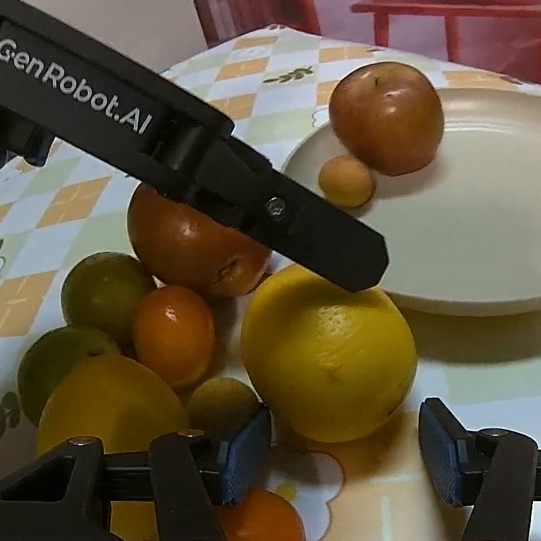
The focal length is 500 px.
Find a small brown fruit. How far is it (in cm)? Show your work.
Pixel: (345, 180)
Edge pixels: (323, 164), (370, 202)
Apparent size = √((370 - 323)² + (202 - 164)²) = 60 px
True size ≈ 3.1 cm
Distance = focal length · true size / apparent size = 500 · 3.1 / 60 = 25.8 cm
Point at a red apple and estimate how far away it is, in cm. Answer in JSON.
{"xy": [386, 119], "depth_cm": 24.1}
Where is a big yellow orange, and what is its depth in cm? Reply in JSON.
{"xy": [329, 355], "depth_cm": 12.7}
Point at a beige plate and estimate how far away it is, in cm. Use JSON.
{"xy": [501, 255], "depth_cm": 22.1}
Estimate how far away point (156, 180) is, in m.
0.08
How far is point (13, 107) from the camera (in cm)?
6.8
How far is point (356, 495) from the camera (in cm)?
15.6
